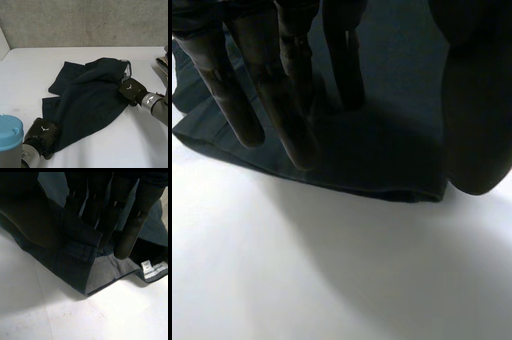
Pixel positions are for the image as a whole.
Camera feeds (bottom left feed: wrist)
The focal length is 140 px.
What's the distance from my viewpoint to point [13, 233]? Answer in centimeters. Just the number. 13.4
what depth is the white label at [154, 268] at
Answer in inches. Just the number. 10.4
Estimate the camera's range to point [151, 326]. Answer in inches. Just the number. 8.6
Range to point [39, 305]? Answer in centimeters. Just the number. 11.7
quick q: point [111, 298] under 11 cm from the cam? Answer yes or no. no
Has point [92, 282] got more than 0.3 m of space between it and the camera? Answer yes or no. no
